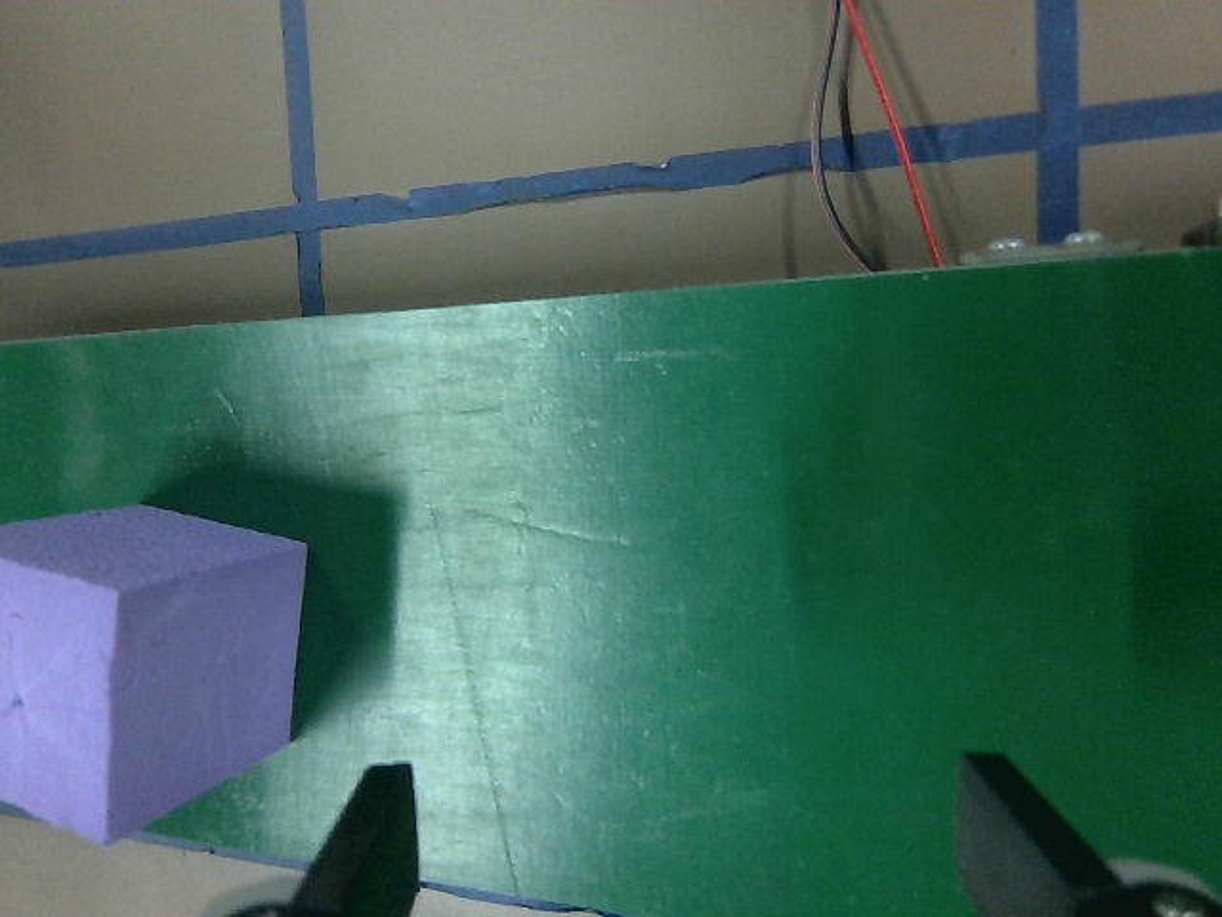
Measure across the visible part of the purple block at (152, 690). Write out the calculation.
Actual size ~ 8.4 cm
Edges: (152, 509), (152, 818)
Size in pixels = 818 - 509 = 309 px
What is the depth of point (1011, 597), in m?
0.183
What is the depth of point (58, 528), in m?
0.227
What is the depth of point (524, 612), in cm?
22.1
